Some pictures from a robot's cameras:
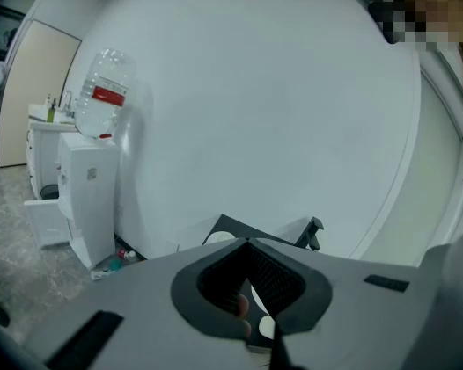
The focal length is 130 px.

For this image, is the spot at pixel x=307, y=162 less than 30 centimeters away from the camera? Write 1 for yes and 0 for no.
0
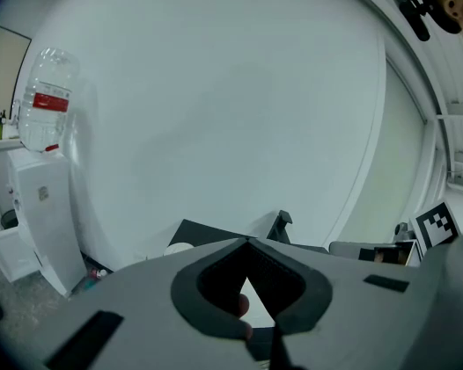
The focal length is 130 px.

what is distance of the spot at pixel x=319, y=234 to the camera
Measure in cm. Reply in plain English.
It's 63.3 centimeters away.
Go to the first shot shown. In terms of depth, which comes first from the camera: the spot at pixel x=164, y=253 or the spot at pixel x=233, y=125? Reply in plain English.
The spot at pixel x=233, y=125 is in front.
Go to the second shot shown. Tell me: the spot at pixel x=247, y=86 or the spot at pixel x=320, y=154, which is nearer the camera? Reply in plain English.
The nearer one is the spot at pixel x=247, y=86.
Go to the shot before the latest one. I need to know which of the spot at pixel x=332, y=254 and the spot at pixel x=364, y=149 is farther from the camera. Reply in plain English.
The farther one is the spot at pixel x=332, y=254.
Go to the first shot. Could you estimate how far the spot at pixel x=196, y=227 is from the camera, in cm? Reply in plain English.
About 69.2 centimeters from the camera.
